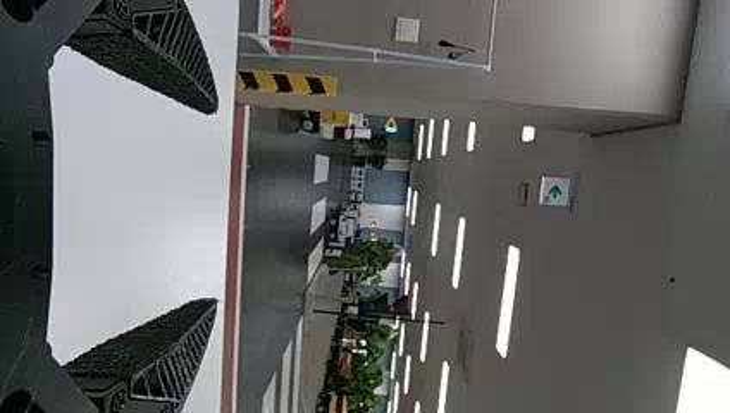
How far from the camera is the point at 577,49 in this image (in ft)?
6.57

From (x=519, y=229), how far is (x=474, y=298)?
1780 mm

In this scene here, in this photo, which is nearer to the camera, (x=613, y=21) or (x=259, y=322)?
(x=613, y=21)

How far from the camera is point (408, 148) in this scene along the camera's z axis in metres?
10.08

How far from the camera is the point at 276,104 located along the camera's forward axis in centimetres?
267.4

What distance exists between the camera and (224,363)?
312.5 cm

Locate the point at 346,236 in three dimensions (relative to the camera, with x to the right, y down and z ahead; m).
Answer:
(-0.470, 0.815, 9.600)

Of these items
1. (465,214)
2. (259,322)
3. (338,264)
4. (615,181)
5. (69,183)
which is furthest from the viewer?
(338,264)

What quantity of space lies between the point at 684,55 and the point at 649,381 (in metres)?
1.81

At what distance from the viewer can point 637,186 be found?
231.1 cm

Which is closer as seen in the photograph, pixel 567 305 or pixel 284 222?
pixel 567 305

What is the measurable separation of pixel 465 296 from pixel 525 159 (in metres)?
2.74

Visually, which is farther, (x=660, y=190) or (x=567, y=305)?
(x=567, y=305)

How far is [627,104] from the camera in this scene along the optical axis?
2.02 metres

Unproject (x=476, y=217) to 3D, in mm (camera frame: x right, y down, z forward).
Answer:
(1722, 199, 5798)

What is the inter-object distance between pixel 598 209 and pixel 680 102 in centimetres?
90.8

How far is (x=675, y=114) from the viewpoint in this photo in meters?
2.02

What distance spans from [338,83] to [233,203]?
1.49 meters

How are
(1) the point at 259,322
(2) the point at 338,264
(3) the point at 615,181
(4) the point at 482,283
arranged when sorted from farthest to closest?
(2) the point at 338,264 → (4) the point at 482,283 → (1) the point at 259,322 → (3) the point at 615,181

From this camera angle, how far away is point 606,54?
2.00m

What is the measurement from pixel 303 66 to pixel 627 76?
5.786 ft

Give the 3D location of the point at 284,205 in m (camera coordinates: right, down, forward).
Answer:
(-1.031, 0.010, 4.798)

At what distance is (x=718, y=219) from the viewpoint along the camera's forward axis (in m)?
1.76
